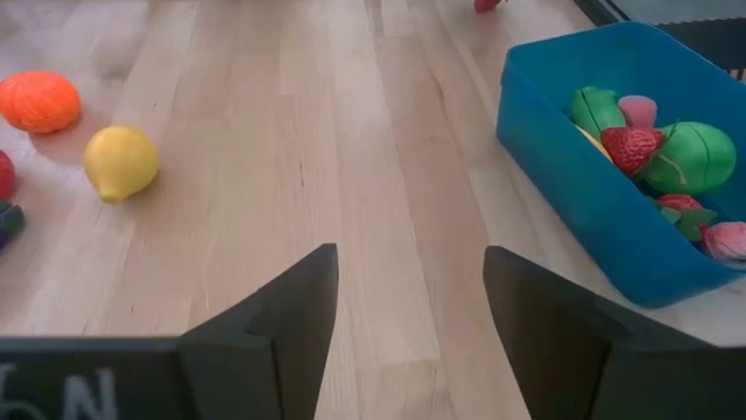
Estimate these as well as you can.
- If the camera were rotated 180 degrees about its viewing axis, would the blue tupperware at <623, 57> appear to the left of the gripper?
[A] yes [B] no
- A
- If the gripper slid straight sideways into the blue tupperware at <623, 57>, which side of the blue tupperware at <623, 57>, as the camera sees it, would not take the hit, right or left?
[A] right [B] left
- A
